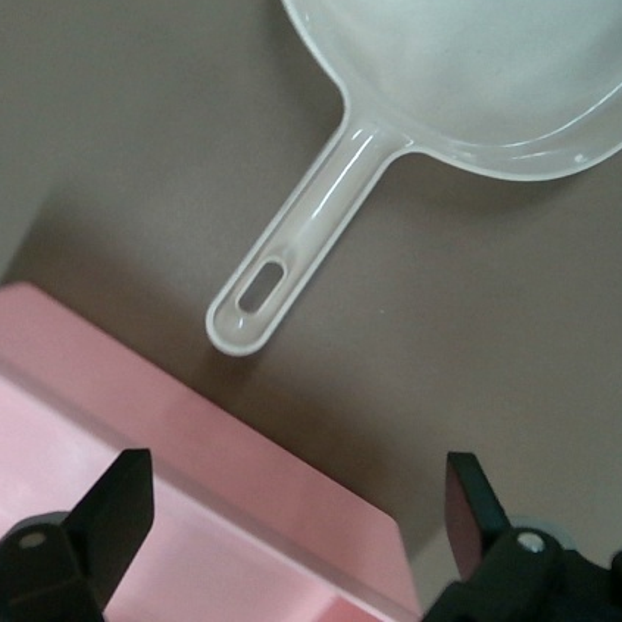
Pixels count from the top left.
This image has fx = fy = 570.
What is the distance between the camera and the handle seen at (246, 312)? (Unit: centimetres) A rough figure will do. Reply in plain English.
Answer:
Looking through the camera, the handle seen at (246, 312) is about 28 centimetres away.
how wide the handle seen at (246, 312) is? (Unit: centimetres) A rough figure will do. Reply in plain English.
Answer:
The handle seen at (246, 312) has a width of 3 centimetres.
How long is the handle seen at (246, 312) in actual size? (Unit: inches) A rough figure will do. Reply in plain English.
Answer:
The true length of the handle seen at (246, 312), not its pixel size, is 5 inches.
